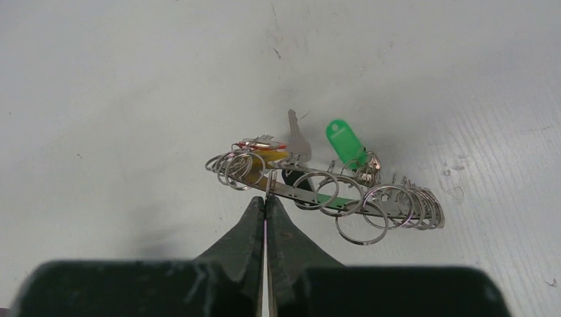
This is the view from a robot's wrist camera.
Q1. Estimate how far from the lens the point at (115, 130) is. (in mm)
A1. 411 mm

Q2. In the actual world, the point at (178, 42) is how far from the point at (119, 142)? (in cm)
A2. 14.9 cm

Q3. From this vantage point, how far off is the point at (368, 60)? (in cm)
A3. 28.4 cm

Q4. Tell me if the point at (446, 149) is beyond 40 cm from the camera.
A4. no

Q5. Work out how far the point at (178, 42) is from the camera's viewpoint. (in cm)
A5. 36.4 cm

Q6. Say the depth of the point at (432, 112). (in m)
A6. 0.266 m

